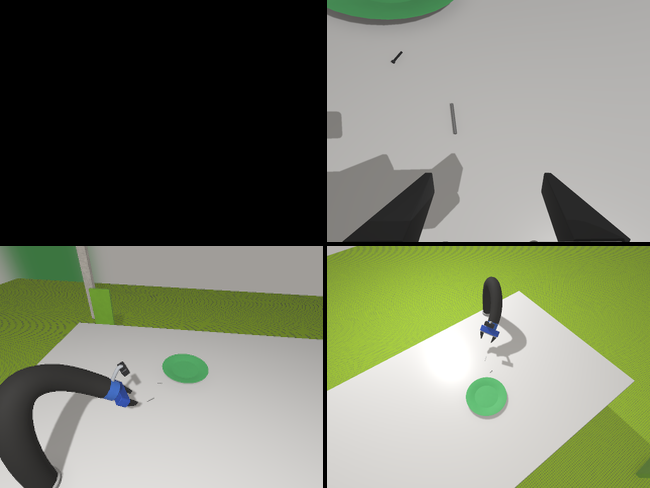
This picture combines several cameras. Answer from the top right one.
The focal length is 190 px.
- Am I right that the bolt seen at column 396, row 57 is closer to the camera than point column 433, row 218, or not?
= no
- The bolt seen at column 396, row 57 to point column 433, row 218, how far (m)?
= 0.20
- From where this photo was taken, how far away is point column 620, row 167 (m)?
= 0.24
- What is the Euclidean distance between point column 437, row 90 and point column 620, row 167 (m)?
= 0.25
- Find the depth of point column 437, row 90. (Unit: m)
= 0.25
- checking depth order, point column 561, row 170 or point column 528, row 88 nearer the camera?
= point column 561, row 170
- Let me know whether point column 609, row 153 is farther from the camera than 0.4m.
= no
- From where this photo was taken, how far away is point column 617, row 163 (m)?
= 0.24
